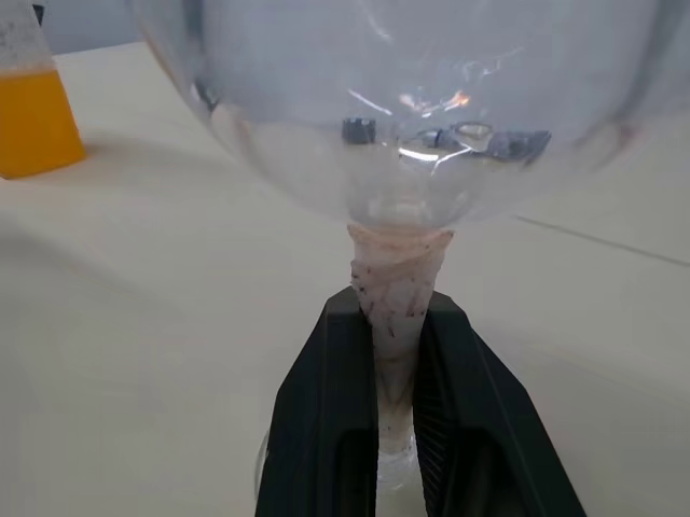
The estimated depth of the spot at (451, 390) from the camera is 6.3 cm.
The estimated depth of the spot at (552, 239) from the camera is 21.6 cm.
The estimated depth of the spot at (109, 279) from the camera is 19.2 cm.
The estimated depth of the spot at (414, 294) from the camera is 7.0 cm.
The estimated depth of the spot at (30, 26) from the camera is 26.1 cm.
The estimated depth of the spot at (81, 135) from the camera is 35.1 cm.
